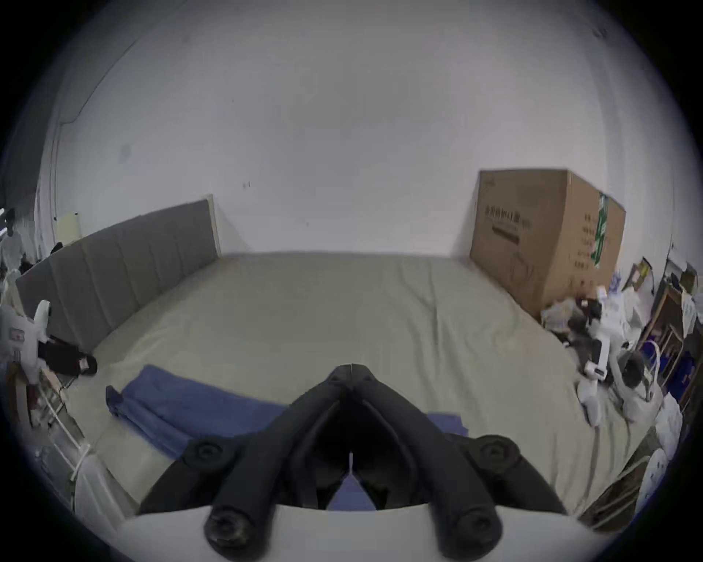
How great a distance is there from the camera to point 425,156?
2.816 ft

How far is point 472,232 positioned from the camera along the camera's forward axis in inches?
39.28

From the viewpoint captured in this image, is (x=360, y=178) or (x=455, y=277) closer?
(x=455, y=277)

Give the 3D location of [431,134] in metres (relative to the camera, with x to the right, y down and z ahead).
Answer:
(0.389, -0.716, 0.803)

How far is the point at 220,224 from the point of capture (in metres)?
1.076

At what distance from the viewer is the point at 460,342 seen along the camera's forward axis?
0.446m

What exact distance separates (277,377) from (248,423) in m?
0.115

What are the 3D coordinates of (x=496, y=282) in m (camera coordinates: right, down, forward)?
(0.620, 0.004, 0.751)

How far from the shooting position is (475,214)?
37.60 inches

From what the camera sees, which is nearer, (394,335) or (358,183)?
(394,335)

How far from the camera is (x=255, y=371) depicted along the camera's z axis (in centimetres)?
37.2

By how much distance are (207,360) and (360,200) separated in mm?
919

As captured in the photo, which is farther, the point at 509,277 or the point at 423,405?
the point at 509,277

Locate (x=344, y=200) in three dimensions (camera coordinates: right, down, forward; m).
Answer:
(-0.035, -0.405, 0.987)

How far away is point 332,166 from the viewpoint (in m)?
0.917

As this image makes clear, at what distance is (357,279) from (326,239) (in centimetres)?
40.8

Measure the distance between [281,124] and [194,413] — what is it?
46.76 inches

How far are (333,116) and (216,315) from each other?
0.994 meters

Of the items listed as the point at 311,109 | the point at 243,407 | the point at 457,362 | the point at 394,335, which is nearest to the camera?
the point at 243,407

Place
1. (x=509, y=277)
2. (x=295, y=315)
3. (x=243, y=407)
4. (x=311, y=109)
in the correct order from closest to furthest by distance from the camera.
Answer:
(x=243, y=407), (x=295, y=315), (x=509, y=277), (x=311, y=109)

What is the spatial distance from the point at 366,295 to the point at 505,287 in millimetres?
587

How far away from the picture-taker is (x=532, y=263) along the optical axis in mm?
544

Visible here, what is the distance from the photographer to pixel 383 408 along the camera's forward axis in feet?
0.229
